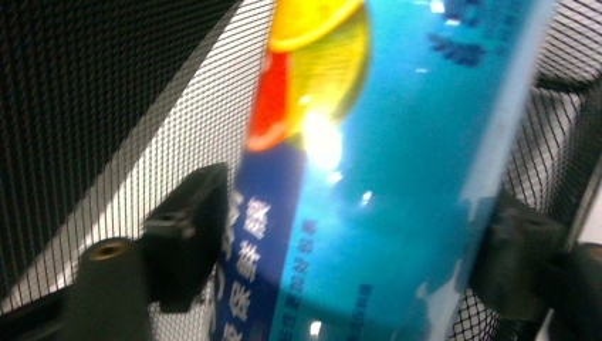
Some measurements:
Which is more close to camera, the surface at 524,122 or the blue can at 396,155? the blue can at 396,155
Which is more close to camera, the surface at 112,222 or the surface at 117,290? the surface at 117,290
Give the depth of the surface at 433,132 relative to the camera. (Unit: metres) approximately 0.055m
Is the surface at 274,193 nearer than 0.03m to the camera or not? no
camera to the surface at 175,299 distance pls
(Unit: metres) approximately 0.075m
